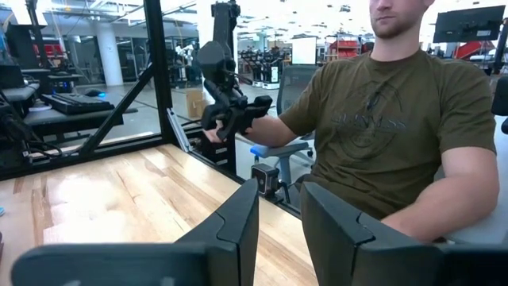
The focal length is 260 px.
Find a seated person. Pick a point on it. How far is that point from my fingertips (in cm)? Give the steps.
Where the fingertips would meet: pixel (280, 190), depth ≈ 11.0 cm
Seated person: pixel (390, 119), depth ≈ 53.1 cm
Ahead = object depth − fingertip depth = 53.1 − 11.0 = 42.1 cm
Right of the fingertips ≈ 26.8 cm
Down from the fingertips ≈ -7.3 cm
Total distance = √(ahead² + right² + down²) = √(42.1² + 26.8² + (-7.3)²) = 50.4 cm
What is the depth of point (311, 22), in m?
3.933
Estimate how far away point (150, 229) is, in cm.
39.6
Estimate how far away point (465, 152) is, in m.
0.439
